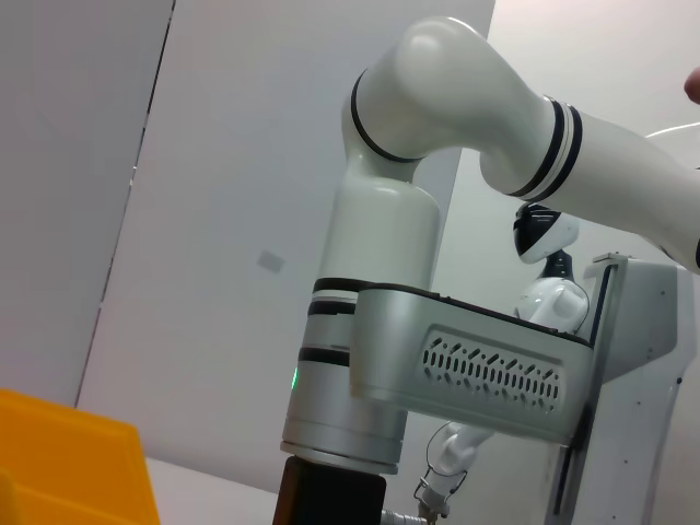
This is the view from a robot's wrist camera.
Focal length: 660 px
Estimate how far from the lens the yellow trash can at x=67, y=459 is. [centimetres] Round it.
=> 46
Which one is closer to the lens, pixel x=432, y=478 or pixel x=421, y=428, in this image?
=> pixel x=432, y=478
I need the depth offset of pixel x=100, y=178 relative to pixel x=18, y=399, please. [centimetres] Round it.
=> 31
If you measured from the camera, would pixel x=69, y=429 or pixel x=107, y=73 be closer?
=> pixel x=69, y=429
Report the depth value at pixel x=576, y=90. [centimetres] Round it.
=> 255
How far are the yellow trash can at x=67, y=459 and pixel x=69, y=429 from each other in centimetres? Round it.
=> 2
